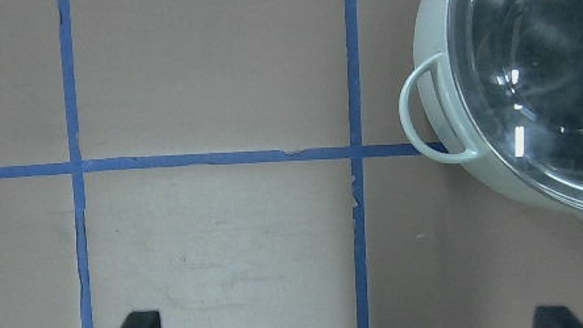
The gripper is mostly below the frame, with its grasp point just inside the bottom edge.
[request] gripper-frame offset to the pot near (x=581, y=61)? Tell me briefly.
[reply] Should be 18.3 cm right, 6.1 cm up and 30.7 cm forward.
